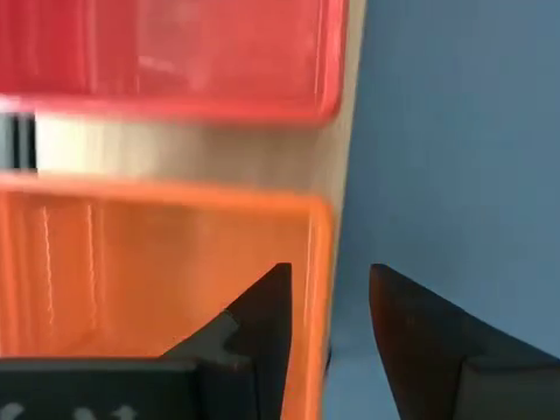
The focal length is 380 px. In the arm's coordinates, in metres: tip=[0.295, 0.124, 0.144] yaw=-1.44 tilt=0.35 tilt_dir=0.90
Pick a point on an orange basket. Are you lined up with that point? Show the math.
Orange basket: pixel (142, 268)
Spot straight below the gripper: (370, 220)
Offset right in the image ≈ -0.145 m
Offset up in the image ≈ -0.031 m
Image right, in the arm's axes = (cos(yaw), sin(yaw)) = (cos(-1.44), sin(-1.44)) = (0.130, -0.991)
Image up, in the arm's axes = (-sin(yaw), cos(yaw)) = (0.991, 0.130)
Move = offset right × image right + offset up × image up = -0.145 × (0.130, -0.991) + (-0.031) × (0.991, 0.130) = (-0.050, 0.140) m
Goal = tip + move = (0.295, 0.124) + (-0.050, 0.140) = (0.245, 0.264) m
Distance to move = √((-0.050)² + 0.140²) = 0.149 m
Lined up (within 0.02 m)? 0.149 ≥ 0.02, so no
